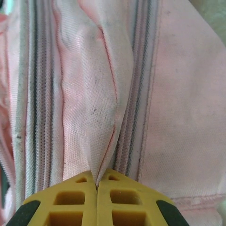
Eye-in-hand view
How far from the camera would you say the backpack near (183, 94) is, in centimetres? The backpack near (183, 94) sits about 12.3 cm away.
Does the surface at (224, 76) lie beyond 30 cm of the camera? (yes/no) no
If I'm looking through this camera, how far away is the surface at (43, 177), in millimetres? I'd say 108 mm.
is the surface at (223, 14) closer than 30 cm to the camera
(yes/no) yes
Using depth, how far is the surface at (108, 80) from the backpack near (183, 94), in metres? Close to 0.059 m.
